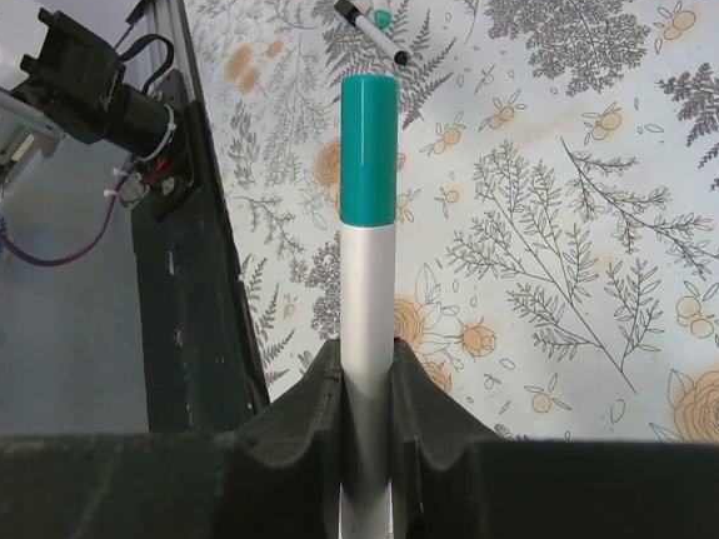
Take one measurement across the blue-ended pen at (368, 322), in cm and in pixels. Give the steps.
True span ≈ 1.2 cm
Opposite edges: (340, 322), (393, 323)
Span in the image = √((393 - 340)² + (323 - 322)²) = 53 px
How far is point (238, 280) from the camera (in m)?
0.400
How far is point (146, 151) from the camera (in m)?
0.506
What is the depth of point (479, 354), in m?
0.261
